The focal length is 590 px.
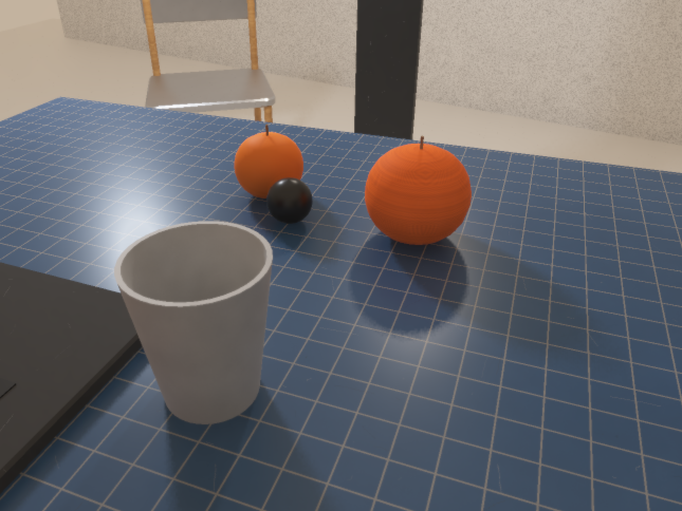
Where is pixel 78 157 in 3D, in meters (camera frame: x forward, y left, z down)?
(0.627, 0.288, -0.108)

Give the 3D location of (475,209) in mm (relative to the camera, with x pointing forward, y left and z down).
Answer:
(534, -121, -42)

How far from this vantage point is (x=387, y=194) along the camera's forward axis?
441 millimetres

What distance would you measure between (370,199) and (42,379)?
10.19 inches

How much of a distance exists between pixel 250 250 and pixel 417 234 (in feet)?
0.547

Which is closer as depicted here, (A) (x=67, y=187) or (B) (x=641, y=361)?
(B) (x=641, y=361)

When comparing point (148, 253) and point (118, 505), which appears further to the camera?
point (148, 253)

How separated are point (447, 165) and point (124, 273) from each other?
10.00 inches

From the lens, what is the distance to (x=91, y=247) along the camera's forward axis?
0.471 meters

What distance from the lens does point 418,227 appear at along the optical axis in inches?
17.43

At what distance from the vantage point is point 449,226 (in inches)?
17.70

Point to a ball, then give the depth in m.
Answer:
(289, 201), 0.482 m

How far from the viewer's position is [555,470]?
301mm

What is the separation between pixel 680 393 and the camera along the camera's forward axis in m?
0.348

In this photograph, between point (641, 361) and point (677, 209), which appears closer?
point (641, 361)

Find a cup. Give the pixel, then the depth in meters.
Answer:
[206,334], 0.276 meters

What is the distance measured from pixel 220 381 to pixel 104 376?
0.085m

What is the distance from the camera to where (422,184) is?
0.431m

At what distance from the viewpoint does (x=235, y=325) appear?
0.924 feet
